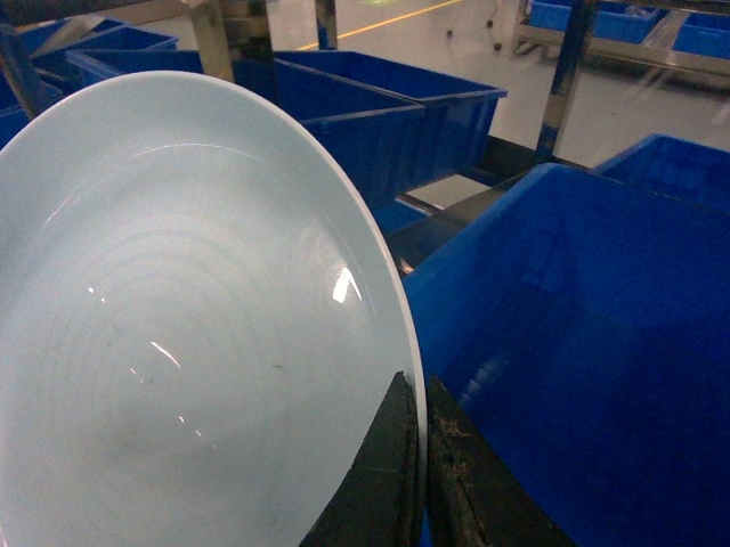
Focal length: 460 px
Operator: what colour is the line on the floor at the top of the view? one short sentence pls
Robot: The line on the floor is yellow.
Operator: Note to self: check how much farther the blue tray at (525, 331) is from the camera than the surface at (376, 239). Tell me briefly.
Robot: 43.4 cm more distance.
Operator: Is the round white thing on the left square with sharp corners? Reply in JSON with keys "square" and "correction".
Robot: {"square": false, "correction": "it is rounded, with no sharp corners"}
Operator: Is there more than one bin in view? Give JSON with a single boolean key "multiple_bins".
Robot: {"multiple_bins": true}
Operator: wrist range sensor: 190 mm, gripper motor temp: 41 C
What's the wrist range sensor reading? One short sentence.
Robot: The wrist range sensor reads 190 mm.
Operator: I want to know how far the surface at (359, 332) is from the blue tray at (525, 331). Tell me briefly.
Robot: About 45.5 cm apart.
